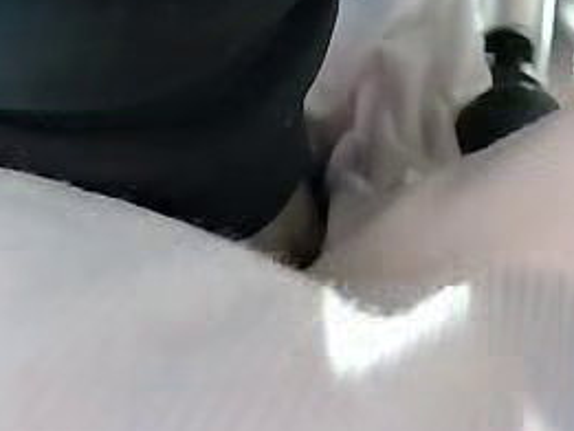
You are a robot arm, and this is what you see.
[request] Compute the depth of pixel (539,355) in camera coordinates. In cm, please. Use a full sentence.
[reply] Measured from the camera, pixel (539,355) is 6.8 cm away.
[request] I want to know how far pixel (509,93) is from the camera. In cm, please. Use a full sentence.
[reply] The range from the camera to pixel (509,93) is 12.4 cm.
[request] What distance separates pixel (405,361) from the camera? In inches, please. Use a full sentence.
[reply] The range from the camera to pixel (405,361) is 2.4 in.
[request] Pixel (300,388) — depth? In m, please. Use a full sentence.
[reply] The distance between the lens and pixel (300,388) is 0.056 m.
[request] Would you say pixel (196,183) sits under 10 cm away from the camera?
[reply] Yes
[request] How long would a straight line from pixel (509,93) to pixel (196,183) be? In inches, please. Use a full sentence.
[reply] Between pixel (509,93) and pixel (196,183), the distance is 2.9 in.
